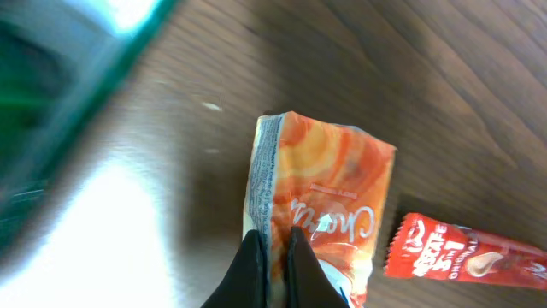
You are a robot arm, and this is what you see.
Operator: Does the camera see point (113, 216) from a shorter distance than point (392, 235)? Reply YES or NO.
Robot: YES.
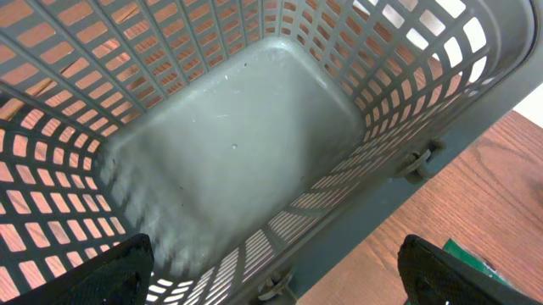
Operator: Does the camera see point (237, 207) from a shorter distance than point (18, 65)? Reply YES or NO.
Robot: NO.
